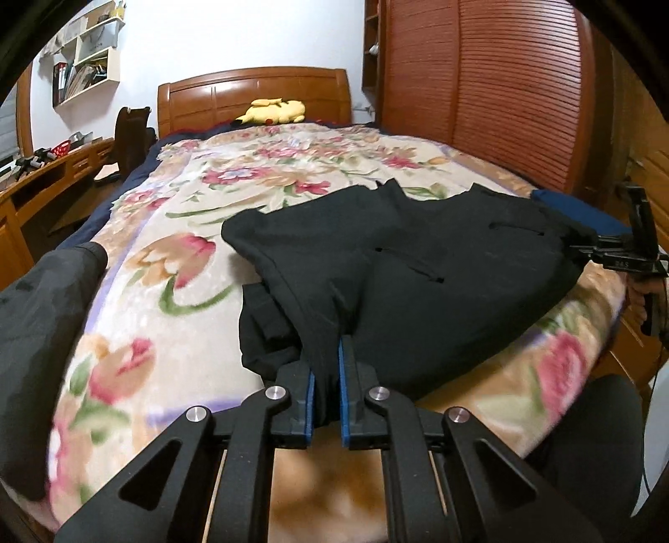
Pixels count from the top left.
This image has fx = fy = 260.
In the real scene, the floral blanket located at 176,259 and the spot at pixel 288,389 are separated by 30.9 cm, point to point.
The actual distance between the spot at pixel 243,175 and the spot at pixel 201,175 is close to 13.1 cm.
Straight-line distance, the spot at pixel 367,455 to the spot at pixel 145,295: 28.3 cm.
